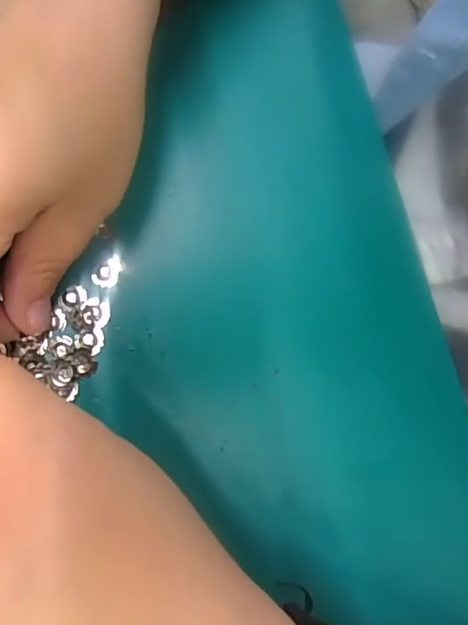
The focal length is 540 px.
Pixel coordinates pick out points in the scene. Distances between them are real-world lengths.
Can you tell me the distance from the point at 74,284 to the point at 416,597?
15.6 cm

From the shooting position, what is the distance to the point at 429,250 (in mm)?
296

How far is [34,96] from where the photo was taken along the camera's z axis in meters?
0.129

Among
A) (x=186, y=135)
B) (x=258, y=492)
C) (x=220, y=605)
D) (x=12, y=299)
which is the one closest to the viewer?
(x=220, y=605)

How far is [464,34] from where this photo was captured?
0.686 ft

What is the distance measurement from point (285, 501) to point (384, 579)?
3.8 centimetres

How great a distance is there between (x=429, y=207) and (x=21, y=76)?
0.728 ft

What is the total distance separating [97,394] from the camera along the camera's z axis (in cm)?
19.0

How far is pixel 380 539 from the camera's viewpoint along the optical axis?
0.714 feet

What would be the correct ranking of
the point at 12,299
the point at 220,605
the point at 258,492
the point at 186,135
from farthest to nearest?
1. the point at 186,135
2. the point at 258,492
3. the point at 12,299
4. the point at 220,605

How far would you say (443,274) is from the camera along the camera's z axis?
293 millimetres

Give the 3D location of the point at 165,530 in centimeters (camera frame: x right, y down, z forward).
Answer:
(-1.4, 4.0, 10.7)

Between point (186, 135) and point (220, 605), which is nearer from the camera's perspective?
point (220, 605)

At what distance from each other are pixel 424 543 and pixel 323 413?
5.9 cm

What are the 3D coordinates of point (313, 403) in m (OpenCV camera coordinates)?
(0.034, 0.038, 0.255)

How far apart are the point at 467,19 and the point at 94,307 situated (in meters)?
0.178

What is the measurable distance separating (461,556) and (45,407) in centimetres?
18.5

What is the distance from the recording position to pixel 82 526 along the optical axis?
0.322 feet

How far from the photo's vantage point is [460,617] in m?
0.207

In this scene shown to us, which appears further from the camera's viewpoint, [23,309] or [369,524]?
[369,524]

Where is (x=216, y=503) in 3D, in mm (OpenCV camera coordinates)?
(-7, 60, 185)

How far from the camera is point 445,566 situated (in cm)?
22.3
